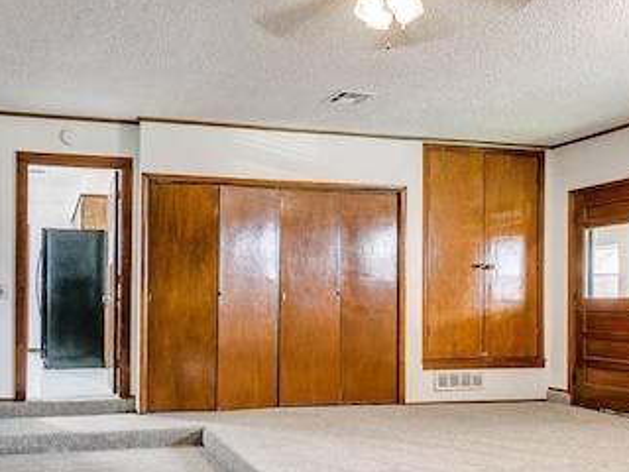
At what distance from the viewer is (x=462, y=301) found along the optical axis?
19.9 feet

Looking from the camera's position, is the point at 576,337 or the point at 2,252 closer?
the point at 2,252

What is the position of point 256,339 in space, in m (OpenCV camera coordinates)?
(-0.52, 0.91, 5.18)

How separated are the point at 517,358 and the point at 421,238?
1.54 m

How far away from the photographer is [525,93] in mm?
4886

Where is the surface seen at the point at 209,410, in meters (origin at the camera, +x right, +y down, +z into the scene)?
(-0.90, 1.48, 4.92)

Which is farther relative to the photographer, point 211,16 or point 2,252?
point 2,252

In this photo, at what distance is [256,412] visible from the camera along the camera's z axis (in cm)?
499

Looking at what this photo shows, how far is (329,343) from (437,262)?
1.33 meters

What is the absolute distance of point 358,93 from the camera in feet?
15.4

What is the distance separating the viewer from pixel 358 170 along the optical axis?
5.81 m

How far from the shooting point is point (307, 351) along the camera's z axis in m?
5.39

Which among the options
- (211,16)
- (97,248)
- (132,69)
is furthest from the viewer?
(97,248)

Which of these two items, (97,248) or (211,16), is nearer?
(211,16)

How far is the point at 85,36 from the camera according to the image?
3.42m

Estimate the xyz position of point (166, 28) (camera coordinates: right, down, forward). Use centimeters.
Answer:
(-85, -115, 341)

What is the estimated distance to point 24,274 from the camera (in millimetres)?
4636

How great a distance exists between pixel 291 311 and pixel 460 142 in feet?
7.67

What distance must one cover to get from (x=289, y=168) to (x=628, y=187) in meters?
2.85

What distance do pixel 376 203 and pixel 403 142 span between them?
0.65 meters

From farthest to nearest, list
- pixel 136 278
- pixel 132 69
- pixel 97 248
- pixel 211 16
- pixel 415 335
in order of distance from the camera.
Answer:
pixel 97 248 → pixel 415 335 → pixel 136 278 → pixel 132 69 → pixel 211 16

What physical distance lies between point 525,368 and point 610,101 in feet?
8.32

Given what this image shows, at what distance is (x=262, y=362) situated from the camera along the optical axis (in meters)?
5.19
